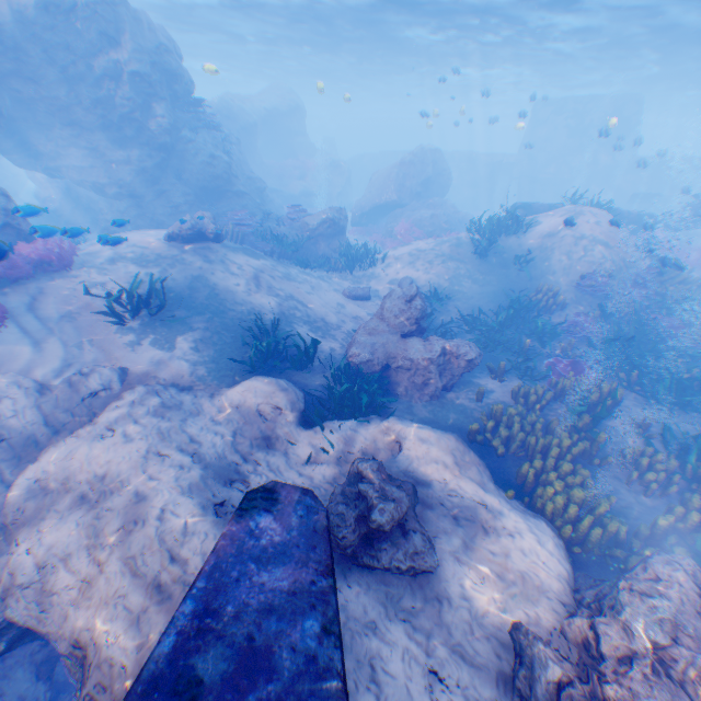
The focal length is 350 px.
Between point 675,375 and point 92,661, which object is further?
point 675,375

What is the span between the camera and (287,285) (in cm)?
1195

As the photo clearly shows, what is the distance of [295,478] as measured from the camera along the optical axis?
6.03 m

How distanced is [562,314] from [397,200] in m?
14.7

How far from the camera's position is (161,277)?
387 inches

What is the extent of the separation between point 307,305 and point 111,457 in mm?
7058

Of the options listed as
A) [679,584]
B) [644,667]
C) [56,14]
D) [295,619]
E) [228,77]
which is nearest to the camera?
[295,619]

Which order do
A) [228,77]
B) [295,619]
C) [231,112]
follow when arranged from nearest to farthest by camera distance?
[295,619] < [231,112] < [228,77]

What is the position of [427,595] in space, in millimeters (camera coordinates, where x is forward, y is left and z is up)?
(4363, -961, -3047)

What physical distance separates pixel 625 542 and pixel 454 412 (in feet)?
12.3

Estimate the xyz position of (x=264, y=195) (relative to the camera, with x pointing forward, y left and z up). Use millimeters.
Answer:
(22625, 5550, 10004)

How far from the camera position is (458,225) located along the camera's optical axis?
82.7ft

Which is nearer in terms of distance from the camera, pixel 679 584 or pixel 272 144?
pixel 679 584

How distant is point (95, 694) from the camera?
3.66 meters

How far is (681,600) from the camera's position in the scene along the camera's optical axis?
364 centimetres

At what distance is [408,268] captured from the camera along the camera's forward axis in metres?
14.8

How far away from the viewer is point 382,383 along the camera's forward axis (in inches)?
345

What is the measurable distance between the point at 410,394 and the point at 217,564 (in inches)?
252

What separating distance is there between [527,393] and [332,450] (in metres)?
5.21

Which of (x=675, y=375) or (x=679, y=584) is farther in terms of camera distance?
(x=675, y=375)

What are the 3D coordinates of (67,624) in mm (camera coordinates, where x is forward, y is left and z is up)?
(4203, 3395, -3290)

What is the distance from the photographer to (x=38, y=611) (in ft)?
14.2

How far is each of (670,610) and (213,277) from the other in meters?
11.1
